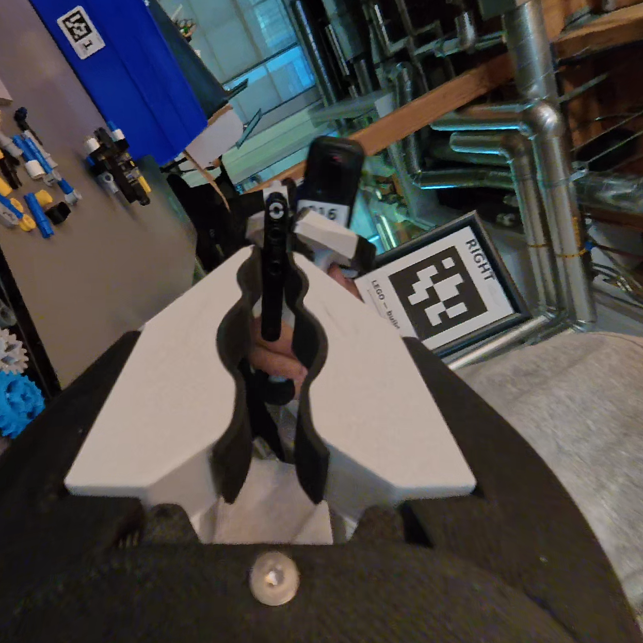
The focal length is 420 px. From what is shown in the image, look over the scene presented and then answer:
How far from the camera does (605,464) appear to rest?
276 millimetres

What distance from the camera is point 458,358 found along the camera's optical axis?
245.1 cm

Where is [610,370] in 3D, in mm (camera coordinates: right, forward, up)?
(217, 344, -35)

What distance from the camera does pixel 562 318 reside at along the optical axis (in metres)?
3.23

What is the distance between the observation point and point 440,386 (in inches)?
3.38

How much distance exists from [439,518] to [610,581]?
0.069ft

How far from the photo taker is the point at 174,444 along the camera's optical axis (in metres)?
0.07

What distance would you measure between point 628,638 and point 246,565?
4.6 cm

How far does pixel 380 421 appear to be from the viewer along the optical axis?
78 millimetres

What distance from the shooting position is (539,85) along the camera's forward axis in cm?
256.7

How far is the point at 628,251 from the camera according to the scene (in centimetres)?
330.8

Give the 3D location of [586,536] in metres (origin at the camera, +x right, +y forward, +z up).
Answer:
(0.037, 0.065, -0.030)

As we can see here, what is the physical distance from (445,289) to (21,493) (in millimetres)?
879

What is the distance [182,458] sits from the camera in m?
0.07

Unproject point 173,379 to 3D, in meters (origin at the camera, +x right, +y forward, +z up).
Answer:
(-0.030, 0.081, -0.011)
